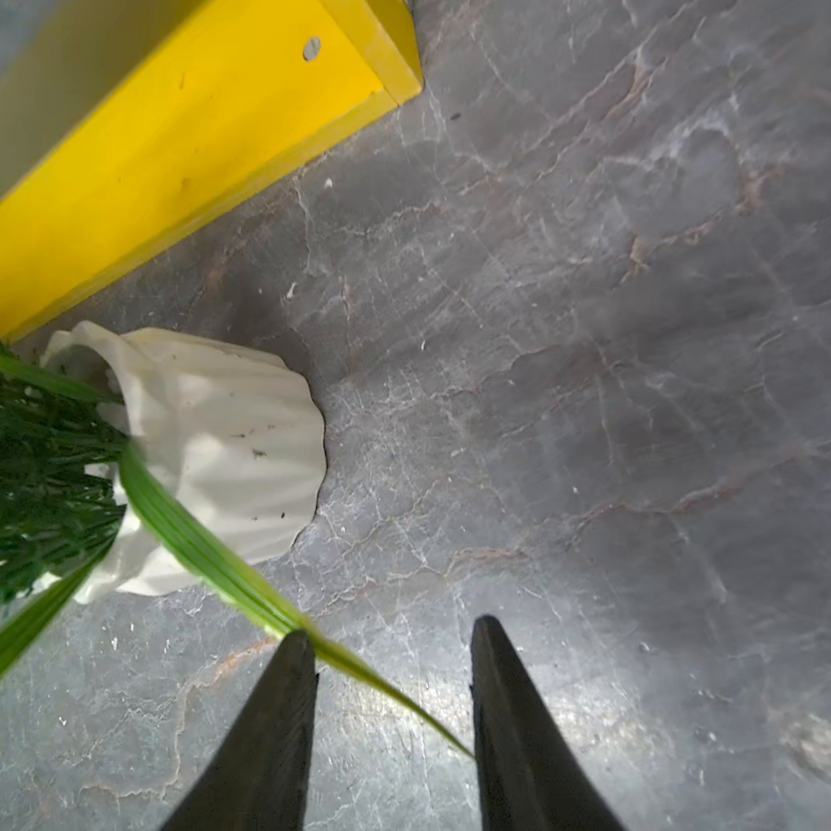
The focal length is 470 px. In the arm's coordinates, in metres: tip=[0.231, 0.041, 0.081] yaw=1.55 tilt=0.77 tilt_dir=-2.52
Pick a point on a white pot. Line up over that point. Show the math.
White pot: at (220, 413)
Going straight down, the gripper lands at: (495, 587)
Offset right in the image ≈ -0.074 m
Offset up in the image ≈ 0.054 m
Image right, in the arm's axes = (cos(yaw), sin(yaw)) = (cos(1.55), sin(1.55)) = (0.021, 1.000)
Image up, in the arm's axes = (-sin(yaw), cos(yaw)) = (-1.000, 0.021)
Move = offset right * image right + offset up * image up = -0.074 * (0.021, 1.000) + 0.054 * (-1.000, 0.021) = (-0.056, -0.073) m
New position = tip + move = (0.231, 0.041) + (-0.056, -0.073) = (0.175, -0.032) m
Length of the move = sqrt((-0.056)^2 + (-0.073)^2) = 0.092 m
Lined up before moving (within 0.02 m)? 0.092 >= 0.02, so no
